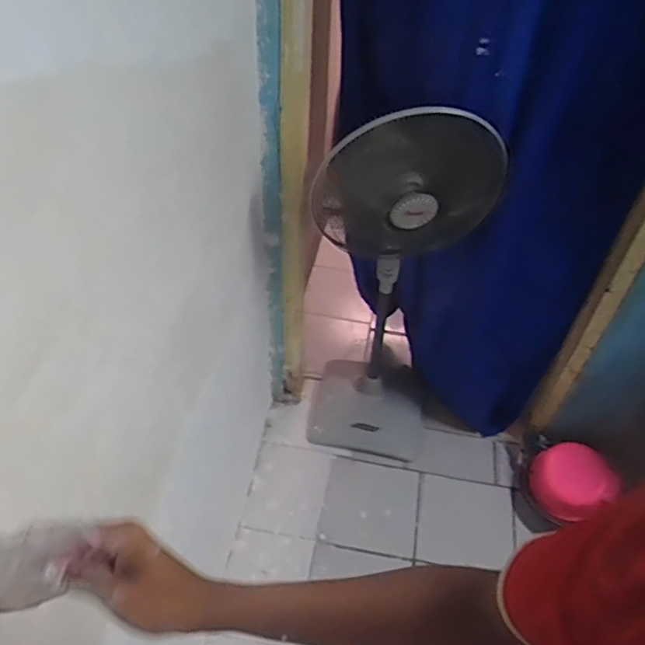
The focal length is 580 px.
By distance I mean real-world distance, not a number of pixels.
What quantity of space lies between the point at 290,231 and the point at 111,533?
4.778 feet

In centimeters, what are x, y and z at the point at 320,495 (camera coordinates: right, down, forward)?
(-0.6, 57.6, 194.4)

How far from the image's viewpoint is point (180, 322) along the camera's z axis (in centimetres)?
178.5

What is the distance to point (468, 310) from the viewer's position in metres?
1.776

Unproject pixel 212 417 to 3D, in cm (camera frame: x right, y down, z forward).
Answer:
(-35.7, 30.9, 189.1)

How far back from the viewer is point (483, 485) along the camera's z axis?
1.943 m

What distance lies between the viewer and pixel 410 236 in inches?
60.83

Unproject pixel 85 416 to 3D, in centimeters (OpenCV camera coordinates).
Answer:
(-70.6, 27.9, 173.9)

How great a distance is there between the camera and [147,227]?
167.9 centimetres

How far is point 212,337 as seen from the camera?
71.76 inches

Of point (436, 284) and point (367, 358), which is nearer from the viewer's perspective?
point (436, 284)

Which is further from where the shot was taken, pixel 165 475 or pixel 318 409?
pixel 318 409

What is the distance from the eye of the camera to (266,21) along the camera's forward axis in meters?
1.221

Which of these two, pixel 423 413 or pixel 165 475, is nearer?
pixel 165 475

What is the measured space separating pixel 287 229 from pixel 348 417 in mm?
709

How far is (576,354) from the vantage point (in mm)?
1790

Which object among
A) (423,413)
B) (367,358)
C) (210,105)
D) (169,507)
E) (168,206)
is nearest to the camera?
(210,105)

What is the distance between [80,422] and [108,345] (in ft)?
0.791

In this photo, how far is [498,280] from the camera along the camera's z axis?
1.690m

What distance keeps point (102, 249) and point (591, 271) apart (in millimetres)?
1368

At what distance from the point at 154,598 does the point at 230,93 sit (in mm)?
1222

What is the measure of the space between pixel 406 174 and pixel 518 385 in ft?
3.170

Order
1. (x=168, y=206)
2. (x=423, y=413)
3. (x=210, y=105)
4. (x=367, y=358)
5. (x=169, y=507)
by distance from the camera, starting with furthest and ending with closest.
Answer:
(x=367, y=358), (x=423, y=413), (x=169, y=507), (x=168, y=206), (x=210, y=105)
